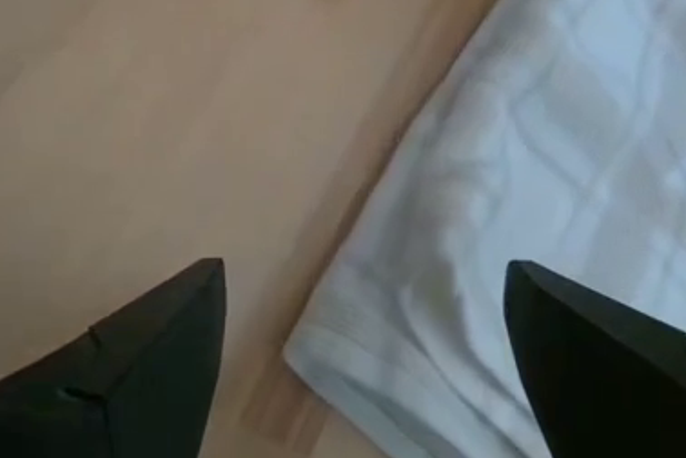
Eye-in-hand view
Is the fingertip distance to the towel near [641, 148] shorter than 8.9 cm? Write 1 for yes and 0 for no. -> 0
